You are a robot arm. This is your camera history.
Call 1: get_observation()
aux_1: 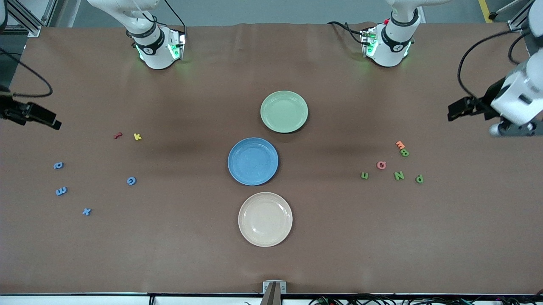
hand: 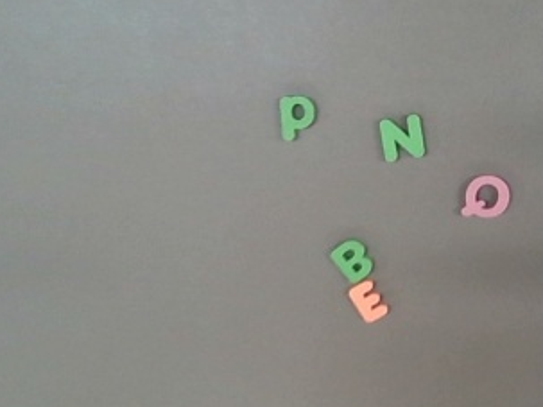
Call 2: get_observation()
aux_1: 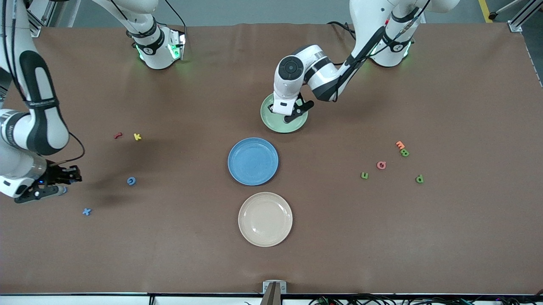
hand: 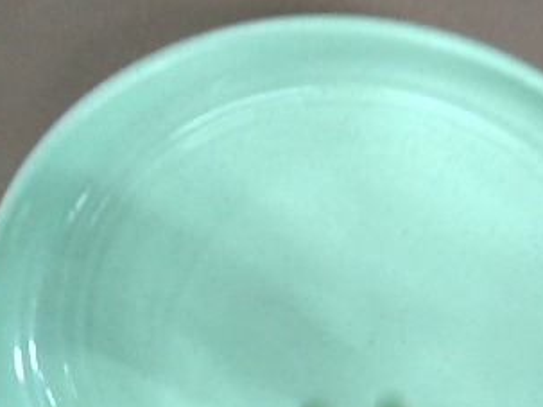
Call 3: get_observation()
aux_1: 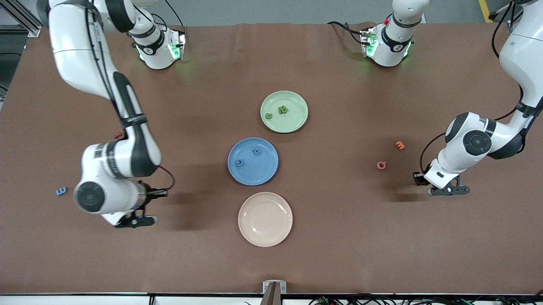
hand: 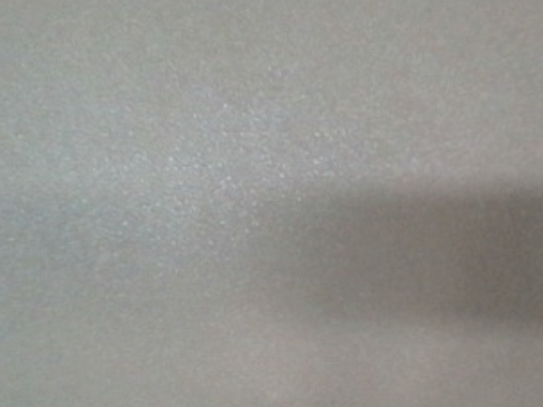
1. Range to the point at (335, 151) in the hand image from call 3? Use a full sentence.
The point at (335, 151) in the hand image from call 3 has a depth from the camera of 0.157 m.
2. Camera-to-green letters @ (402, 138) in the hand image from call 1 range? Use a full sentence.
The picture puts the green letters @ (402, 138) in the hand image from call 1 at a depth of 0.516 m.
